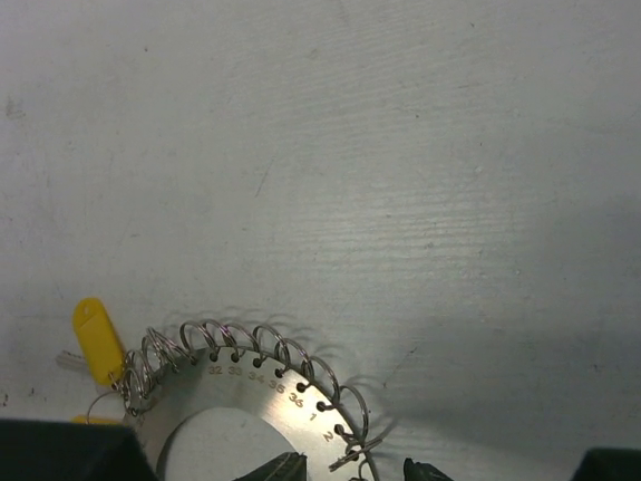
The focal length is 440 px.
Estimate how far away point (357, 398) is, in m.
0.171
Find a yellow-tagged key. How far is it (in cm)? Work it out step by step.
Location: (93, 326)
Edge pixels: (81, 301), (115, 379)
Apparent span = sqrt((115 - 81)^2 + (379 - 301)^2) = 85 px
Physical span: about 4.4 cm
Depth = focal length * physical span / apparent span = 440 * 4.4 / 85 = 22.8 cm
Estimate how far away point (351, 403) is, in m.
0.173
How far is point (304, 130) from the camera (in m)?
0.177
